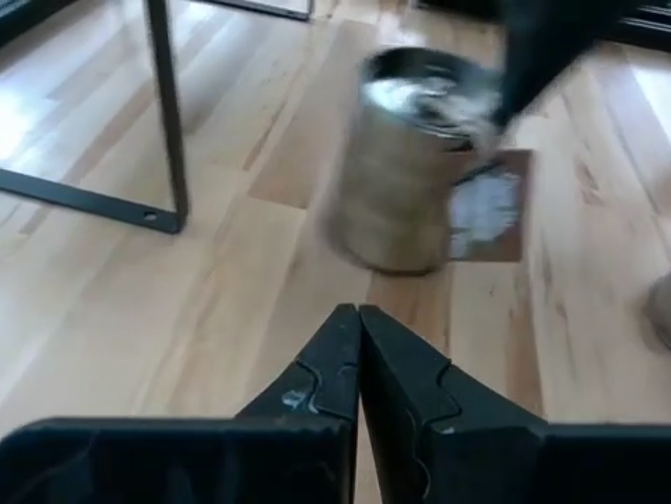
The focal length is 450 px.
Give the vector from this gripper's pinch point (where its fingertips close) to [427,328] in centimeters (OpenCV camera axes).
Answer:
(4.0, 1.8, 11.9)

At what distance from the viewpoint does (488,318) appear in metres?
0.238

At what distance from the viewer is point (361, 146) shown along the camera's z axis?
0.210m

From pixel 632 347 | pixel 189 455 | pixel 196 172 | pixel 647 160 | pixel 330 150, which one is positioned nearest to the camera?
pixel 189 455

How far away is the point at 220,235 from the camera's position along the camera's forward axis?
0.821ft

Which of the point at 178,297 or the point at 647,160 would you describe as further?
the point at 647,160

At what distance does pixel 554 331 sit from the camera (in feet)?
0.783

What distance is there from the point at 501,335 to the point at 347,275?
8.4 cm

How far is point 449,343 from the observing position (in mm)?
224

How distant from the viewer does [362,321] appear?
0.308ft

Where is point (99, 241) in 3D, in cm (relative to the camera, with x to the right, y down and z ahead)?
(-12.5, -0.6, 23.5)

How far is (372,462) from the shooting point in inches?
7.13

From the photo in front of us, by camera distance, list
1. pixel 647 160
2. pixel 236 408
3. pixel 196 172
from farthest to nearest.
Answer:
1. pixel 647 160
2. pixel 196 172
3. pixel 236 408

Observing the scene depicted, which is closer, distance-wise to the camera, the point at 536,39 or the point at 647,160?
the point at 536,39

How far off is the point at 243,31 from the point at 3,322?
33.5 cm

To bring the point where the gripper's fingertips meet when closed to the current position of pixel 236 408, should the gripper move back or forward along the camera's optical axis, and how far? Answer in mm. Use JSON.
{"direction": "forward", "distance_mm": 78}

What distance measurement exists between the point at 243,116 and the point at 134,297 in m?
0.169

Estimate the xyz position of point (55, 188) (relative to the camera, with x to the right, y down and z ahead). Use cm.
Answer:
(-16.3, -3.7, 25.5)

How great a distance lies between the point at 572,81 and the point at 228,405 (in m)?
0.433

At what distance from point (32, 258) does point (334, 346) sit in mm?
209

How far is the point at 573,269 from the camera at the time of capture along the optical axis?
10.67 inches

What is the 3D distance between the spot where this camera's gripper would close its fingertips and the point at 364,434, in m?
0.096

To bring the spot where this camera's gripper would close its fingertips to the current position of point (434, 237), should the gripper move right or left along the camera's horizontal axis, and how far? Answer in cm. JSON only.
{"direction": "right", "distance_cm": 4.5}

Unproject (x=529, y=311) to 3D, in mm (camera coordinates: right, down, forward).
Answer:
(103, 32, 245)

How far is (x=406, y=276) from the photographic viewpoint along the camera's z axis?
9.82 inches

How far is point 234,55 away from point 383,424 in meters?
0.382

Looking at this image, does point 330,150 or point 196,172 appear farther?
point 330,150
